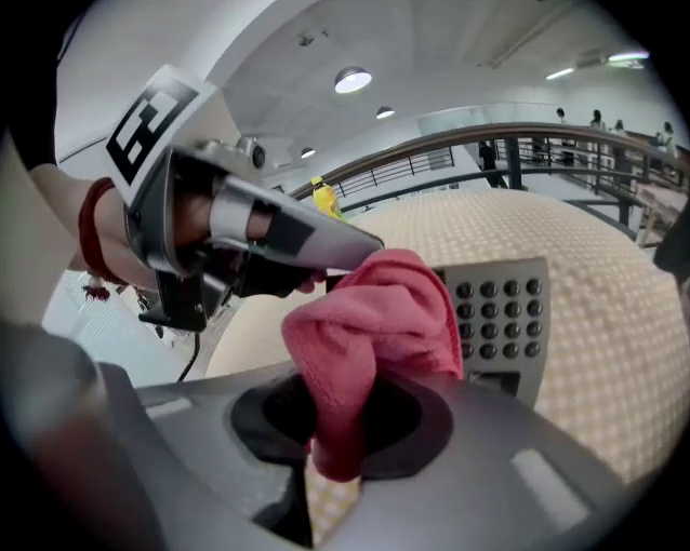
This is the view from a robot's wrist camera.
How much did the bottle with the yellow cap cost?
I can't tell from a photo.

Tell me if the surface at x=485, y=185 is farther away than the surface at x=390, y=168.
no

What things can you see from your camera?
I can see a pink cloth, two grippers, a yellow bottle, a grey panel with rows of black knobs, a checkered tablecloth, railings, lamps and some people.

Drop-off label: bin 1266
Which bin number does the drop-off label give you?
The label gives bin 1266.

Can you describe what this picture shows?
A gripper holds a pink cloth over a table with a checkered cover, while another hand-held gripper reaches in from the left, in a room with railings and hanging lamps.

